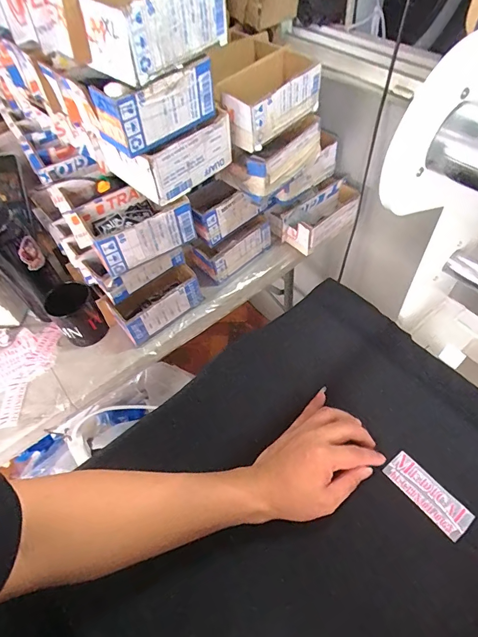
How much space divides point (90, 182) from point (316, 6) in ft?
1.804

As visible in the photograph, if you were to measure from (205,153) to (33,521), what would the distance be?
0.497 metres

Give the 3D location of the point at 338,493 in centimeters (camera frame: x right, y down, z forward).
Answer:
(10.1, 17.8, 39.2)

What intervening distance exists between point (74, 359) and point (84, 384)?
6.4cm

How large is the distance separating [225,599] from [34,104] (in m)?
0.732

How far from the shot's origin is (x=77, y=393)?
2.226 ft

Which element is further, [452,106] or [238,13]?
[238,13]

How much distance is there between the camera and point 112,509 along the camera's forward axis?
328mm

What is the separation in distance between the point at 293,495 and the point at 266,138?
1.714ft

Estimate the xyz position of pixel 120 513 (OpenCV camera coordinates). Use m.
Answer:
(-0.101, 0.167, 0.330)

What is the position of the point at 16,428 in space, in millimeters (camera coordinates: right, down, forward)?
(-374, 185, 649)

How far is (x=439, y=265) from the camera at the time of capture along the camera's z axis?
53.3 cm

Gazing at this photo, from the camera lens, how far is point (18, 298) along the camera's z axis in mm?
731

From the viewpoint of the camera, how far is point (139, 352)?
71.4 centimetres

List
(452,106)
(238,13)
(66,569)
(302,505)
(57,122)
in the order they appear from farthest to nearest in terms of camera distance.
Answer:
(238,13) → (57,122) → (302,505) → (66,569) → (452,106)

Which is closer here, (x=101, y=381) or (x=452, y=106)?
(x=452, y=106)

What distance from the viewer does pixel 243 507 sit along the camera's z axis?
1.215 feet

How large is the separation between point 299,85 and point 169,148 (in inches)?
9.46

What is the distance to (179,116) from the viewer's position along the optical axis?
518mm

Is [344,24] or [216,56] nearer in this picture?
[216,56]

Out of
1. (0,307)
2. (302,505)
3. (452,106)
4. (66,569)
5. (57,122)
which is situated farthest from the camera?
(0,307)

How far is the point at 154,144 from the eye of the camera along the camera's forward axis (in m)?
0.520

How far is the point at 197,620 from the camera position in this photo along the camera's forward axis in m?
0.383
